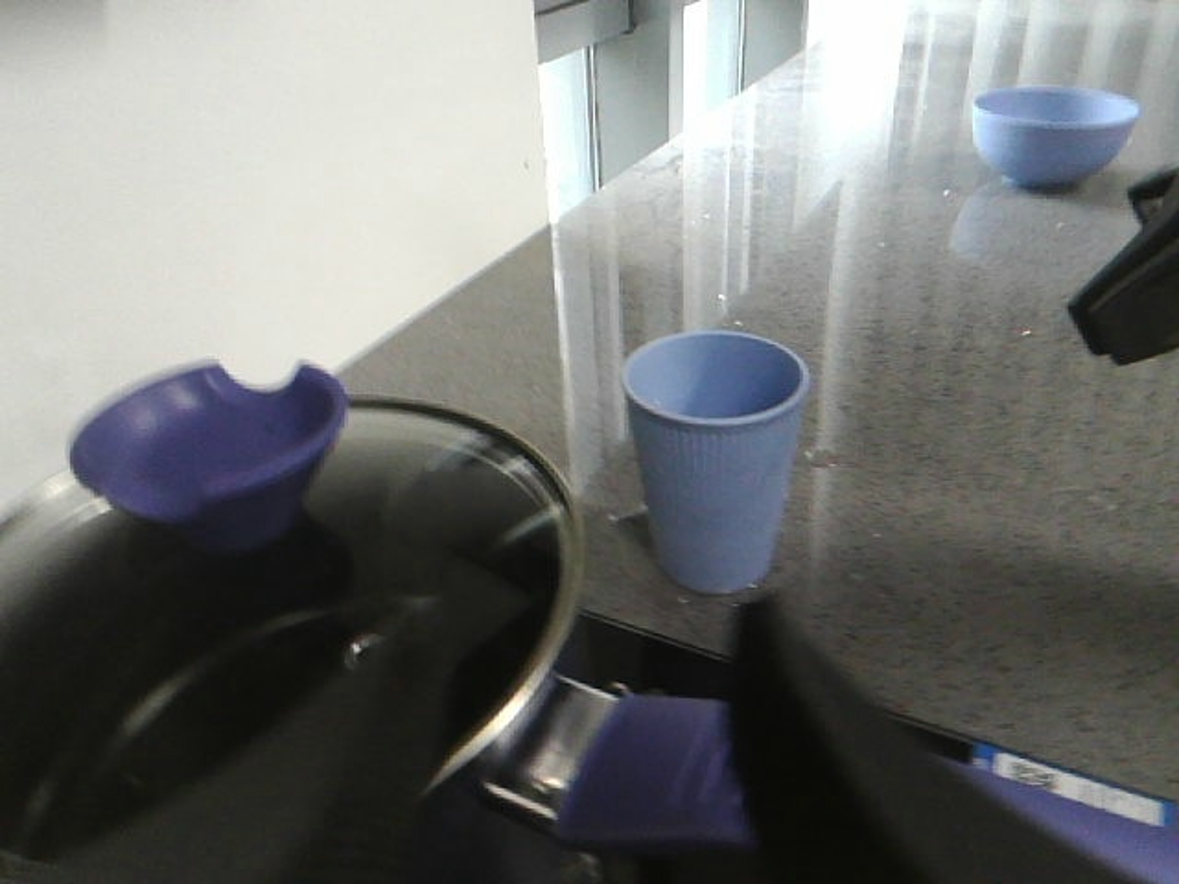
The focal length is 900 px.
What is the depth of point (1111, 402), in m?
0.556
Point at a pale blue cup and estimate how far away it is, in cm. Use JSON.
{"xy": [713, 396], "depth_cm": 44.1}
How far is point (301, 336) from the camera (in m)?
0.601
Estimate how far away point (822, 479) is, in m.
0.508
